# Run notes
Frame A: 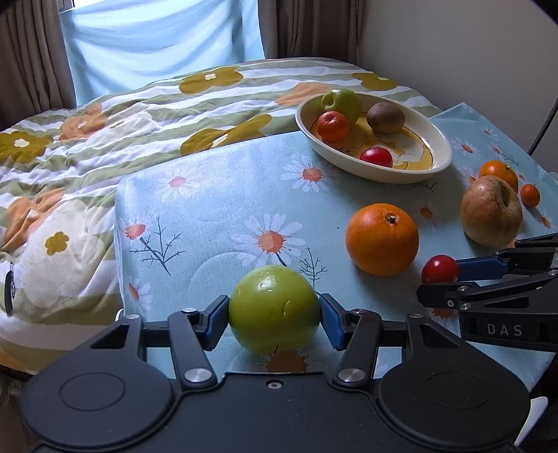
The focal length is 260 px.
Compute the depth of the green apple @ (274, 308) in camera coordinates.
12.3 cm
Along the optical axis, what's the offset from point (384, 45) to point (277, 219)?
-74.5 cm
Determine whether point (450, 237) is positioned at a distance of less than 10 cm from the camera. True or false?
false
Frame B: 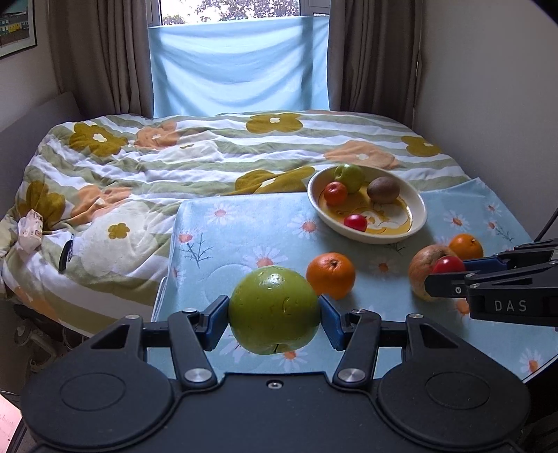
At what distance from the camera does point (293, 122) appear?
111.3 cm
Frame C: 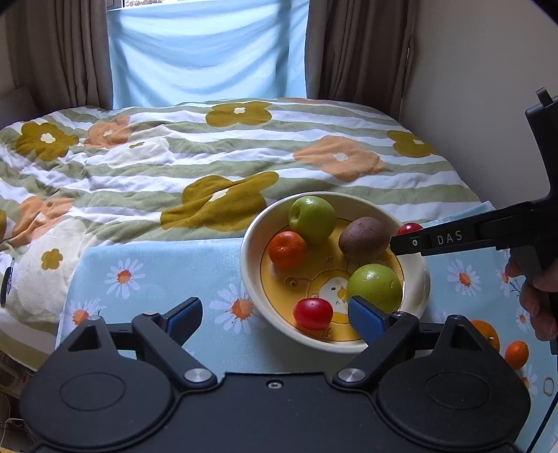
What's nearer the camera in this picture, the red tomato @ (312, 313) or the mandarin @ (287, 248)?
the red tomato
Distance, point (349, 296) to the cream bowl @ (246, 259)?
10.1 cm
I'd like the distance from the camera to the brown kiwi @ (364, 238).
26.3 cm
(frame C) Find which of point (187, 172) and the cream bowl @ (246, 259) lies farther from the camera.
point (187, 172)
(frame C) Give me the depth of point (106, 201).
62.6 cm
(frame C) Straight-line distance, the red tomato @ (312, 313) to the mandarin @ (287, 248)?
7.0 cm
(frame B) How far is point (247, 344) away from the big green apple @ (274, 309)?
2.6 cm
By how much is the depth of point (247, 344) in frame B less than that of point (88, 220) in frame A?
35.6 cm
